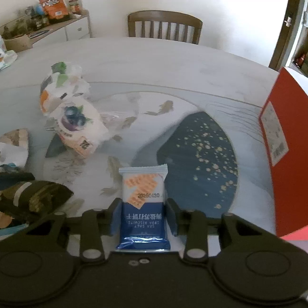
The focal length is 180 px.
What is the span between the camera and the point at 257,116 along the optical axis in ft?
0.81

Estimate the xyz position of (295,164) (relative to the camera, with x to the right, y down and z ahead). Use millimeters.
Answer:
(146, 8, 139)

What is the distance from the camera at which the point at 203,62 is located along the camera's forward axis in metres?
0.35

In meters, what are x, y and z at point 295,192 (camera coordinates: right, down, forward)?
(0.142, 0.034, 0.131)

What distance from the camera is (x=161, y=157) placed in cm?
18.6

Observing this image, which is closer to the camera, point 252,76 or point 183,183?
point 183,183

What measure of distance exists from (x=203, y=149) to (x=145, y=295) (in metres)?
0.17

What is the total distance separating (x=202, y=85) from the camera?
11.23 inches

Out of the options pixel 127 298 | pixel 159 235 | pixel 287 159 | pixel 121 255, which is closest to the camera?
pixel 127 298

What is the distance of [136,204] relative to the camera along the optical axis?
121 millimetres

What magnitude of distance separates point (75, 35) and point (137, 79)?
0.77 metres

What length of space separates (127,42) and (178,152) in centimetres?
38.0

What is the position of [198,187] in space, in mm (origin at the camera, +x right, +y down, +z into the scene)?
(44, 32, 168)

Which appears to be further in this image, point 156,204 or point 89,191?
point 89,191

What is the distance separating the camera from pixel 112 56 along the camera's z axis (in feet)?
1.15

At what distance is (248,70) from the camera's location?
36.3cm

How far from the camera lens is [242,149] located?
20.1 centimetres

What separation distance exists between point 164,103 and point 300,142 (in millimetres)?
183

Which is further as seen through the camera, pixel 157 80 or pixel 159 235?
pixel 157 80

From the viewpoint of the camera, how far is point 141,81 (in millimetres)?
282

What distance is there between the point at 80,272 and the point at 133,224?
0.229 feet

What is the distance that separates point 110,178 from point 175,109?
0.429ft

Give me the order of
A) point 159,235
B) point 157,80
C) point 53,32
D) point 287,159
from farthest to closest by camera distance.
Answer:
point 53,32
point 157,80
point 287,159
point 159,235
